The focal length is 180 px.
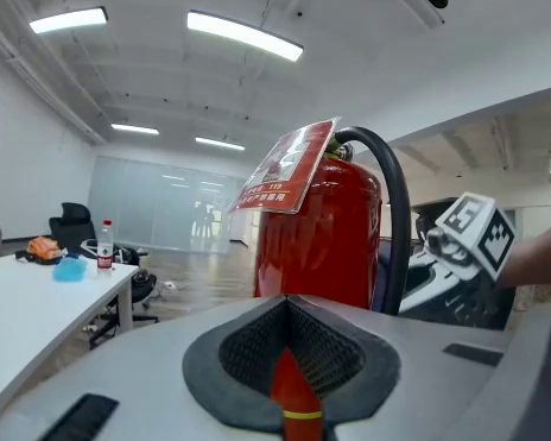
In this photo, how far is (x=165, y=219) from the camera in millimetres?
4757

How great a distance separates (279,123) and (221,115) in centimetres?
159.1

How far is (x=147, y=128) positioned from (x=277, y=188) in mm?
5005

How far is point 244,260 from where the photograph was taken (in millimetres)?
4625

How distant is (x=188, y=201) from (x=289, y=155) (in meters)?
5.476

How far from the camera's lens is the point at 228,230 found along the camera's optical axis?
5377 millimetres

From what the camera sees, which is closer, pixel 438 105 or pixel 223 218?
pixel 438 105

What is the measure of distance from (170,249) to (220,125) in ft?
12.400

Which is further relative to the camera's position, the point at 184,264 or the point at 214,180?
the point at 214,180

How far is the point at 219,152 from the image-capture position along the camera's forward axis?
521.7cm

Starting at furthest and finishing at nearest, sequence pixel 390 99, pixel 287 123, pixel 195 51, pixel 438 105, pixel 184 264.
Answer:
pixel 287 123
pixel 184 264
pixel 195 51
pixel 390 99
pixel 438 105

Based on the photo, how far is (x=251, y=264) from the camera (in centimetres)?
440.0

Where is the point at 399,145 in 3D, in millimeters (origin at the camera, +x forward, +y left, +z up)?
(1877, -1581, 941)

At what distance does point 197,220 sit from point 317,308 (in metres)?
5.484

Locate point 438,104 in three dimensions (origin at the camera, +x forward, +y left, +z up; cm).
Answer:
(121.5, -168.6, 118.4)

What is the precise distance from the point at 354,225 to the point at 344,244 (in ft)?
0.058

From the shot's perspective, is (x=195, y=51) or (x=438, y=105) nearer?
(x=438, y=105)

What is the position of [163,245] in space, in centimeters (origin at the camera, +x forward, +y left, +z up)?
(469.7, 319.7, -74.4)

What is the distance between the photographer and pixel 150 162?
456.2 centimetres

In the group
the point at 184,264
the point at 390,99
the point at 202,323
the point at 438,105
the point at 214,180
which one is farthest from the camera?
the point at 214,180

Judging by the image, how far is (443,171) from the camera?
3.576 metres

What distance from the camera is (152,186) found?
4.612 metres

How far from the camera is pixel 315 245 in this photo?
0.476ft
